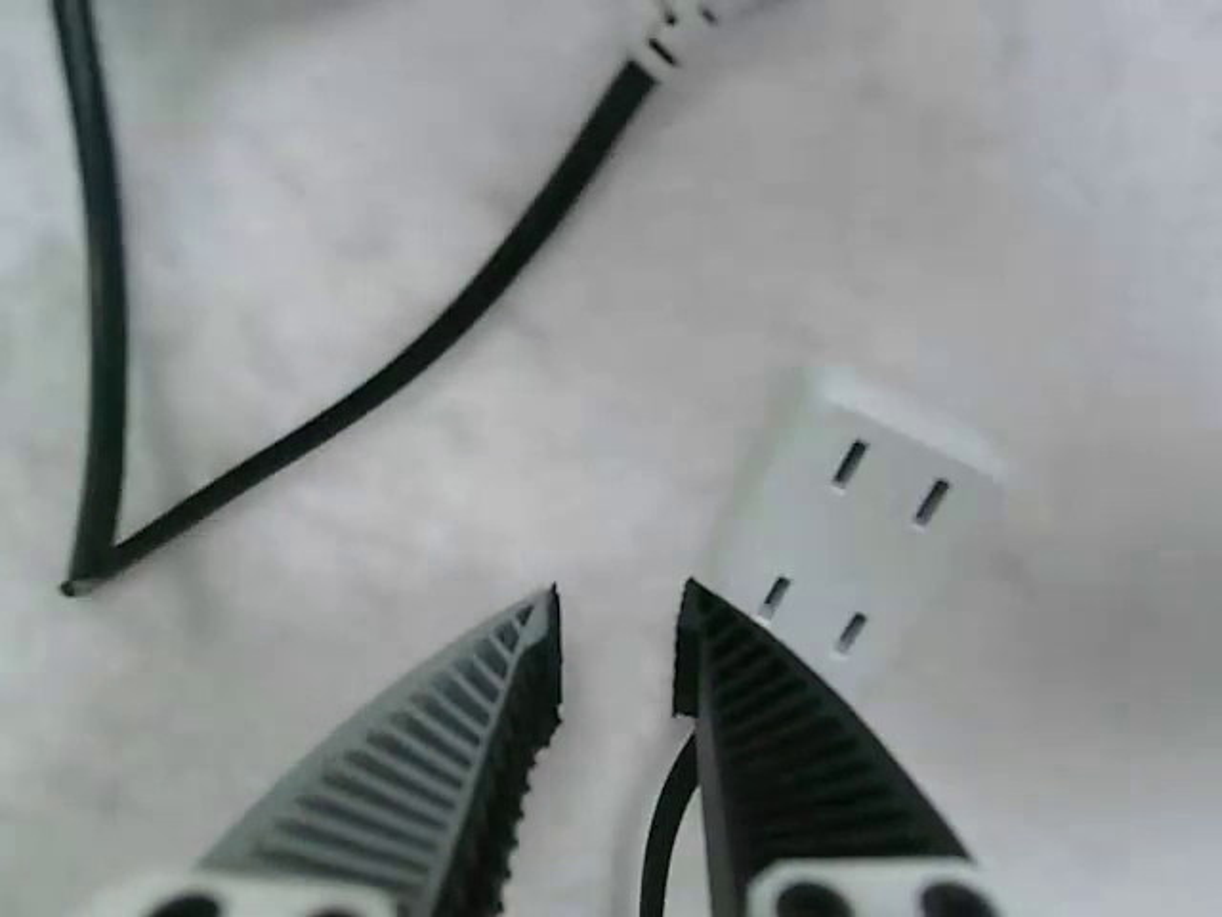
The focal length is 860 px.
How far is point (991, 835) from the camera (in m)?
0.147
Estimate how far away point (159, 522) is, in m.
0.147
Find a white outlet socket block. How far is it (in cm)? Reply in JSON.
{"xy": [863, 501], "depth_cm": 13.6}
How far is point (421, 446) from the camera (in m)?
0.141
